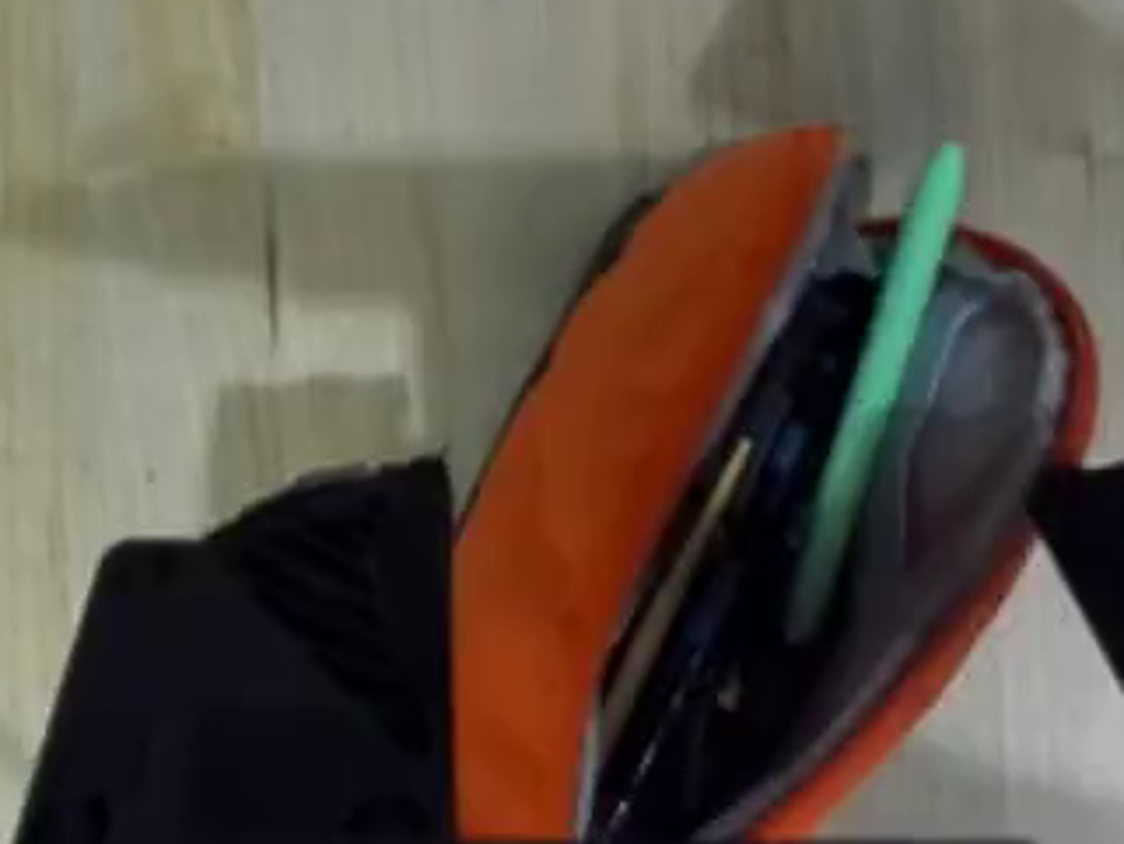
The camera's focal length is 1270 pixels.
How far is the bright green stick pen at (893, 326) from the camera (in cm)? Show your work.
Real span: about 11.3 cm
Opposite edges: (789, 639), (954, 144)
Span in pixels = sqrt((954 - 789)^2 + (639 - 144)^2) = 522 px
Distance = focal length * real span / span in pixels = 1270 * 11.3 / 522 = 27.5 cm
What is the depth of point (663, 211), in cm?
27.4
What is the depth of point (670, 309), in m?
0.242
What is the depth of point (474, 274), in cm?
32.5
